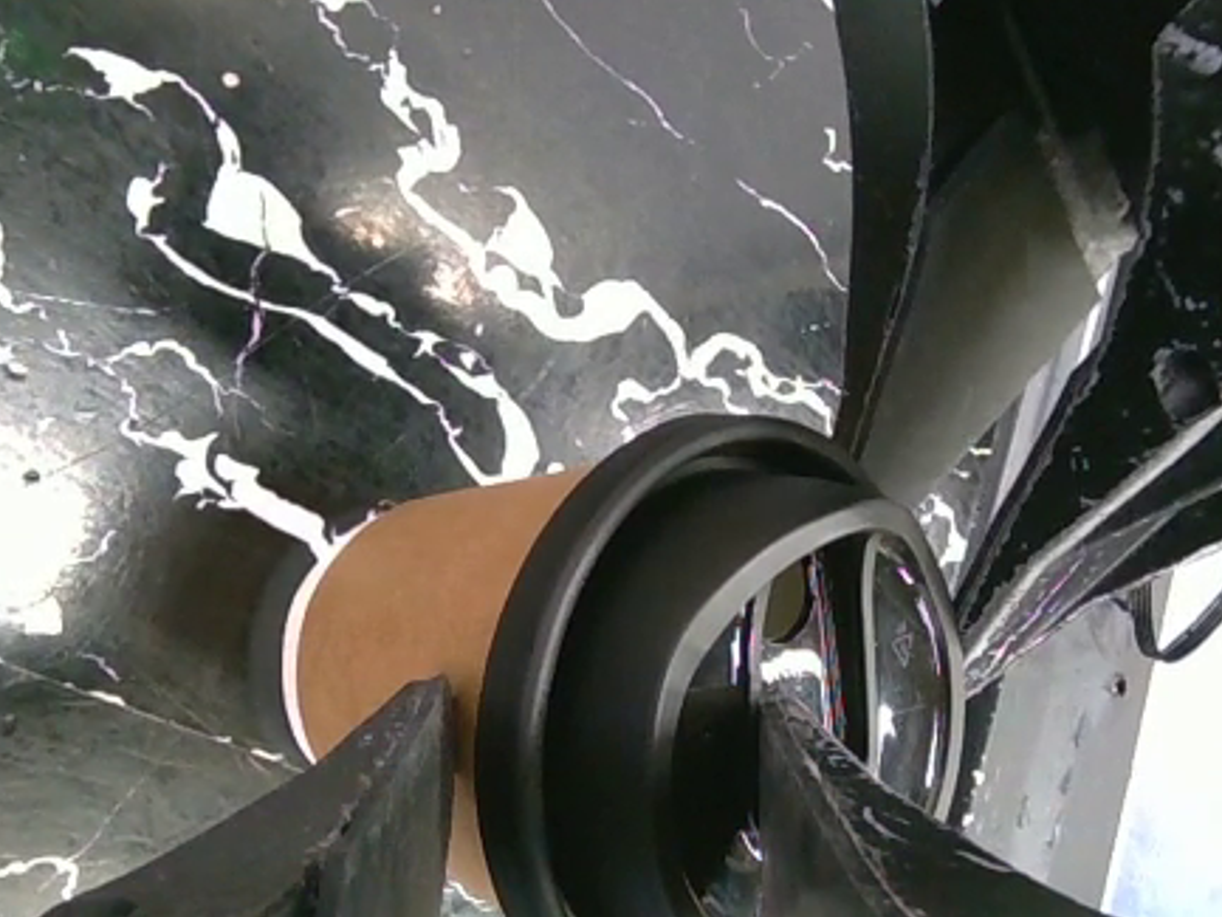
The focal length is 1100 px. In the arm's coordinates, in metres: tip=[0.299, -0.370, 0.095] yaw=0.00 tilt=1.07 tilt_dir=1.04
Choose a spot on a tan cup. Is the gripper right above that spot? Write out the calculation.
Tan cup: pixel (404, 610)
Going straight down, the gripper lands at: (610, 720)
Gap right in the image ≈ -0.013 m
Gap up in the image ≈ 0.014 m
Image right, in the arm's axes = (cos(yaw), sin(yaw)) = (cos(0.00), sin(0.00)) = (1.000, 0.000)
Image up, in the arm's axes = (-sin(yaw), cos(yaw)) = (0.000, 1.000)
Move = gap right · image right + gap up · image up = -0.013 · (1.000, 0.000) + 0.014 · (0.000, 1.000) = (-0.013, 0.014) m
Target = tip + move = (0.299, -0.370) + (-0.013, 0.014) = (0.286, -0.356) m
Distance to move = √((-0.013)² + 0.014²) = 0.019 m
Lined up (within 0.02 m)? 0.019 < 0.02, so yes
